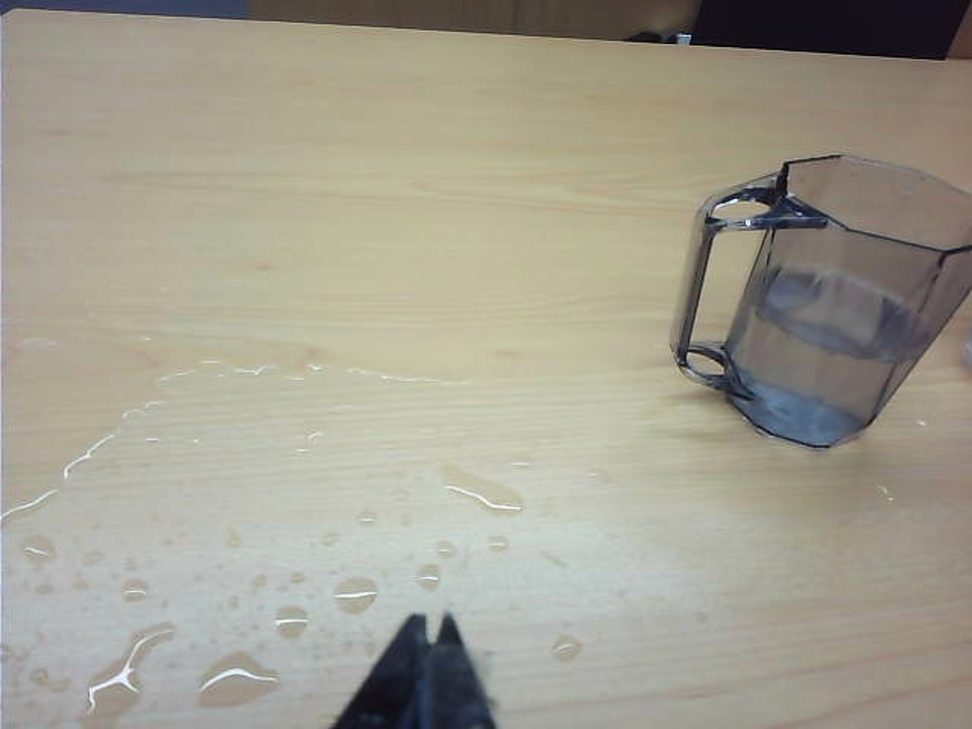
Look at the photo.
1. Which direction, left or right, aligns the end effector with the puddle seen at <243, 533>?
Left.
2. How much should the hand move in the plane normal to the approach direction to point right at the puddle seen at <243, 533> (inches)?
3.2 in left, then 3.6 in down.
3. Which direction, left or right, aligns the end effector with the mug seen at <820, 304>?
Right.
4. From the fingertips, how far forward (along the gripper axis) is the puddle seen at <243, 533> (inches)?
About 4.7 in.
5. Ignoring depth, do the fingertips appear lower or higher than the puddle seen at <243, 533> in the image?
Lower.
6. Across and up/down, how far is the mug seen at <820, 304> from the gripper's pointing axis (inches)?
5.0 in right, then 1.0 in down.
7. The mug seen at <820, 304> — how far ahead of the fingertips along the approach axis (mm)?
About 175 mm.
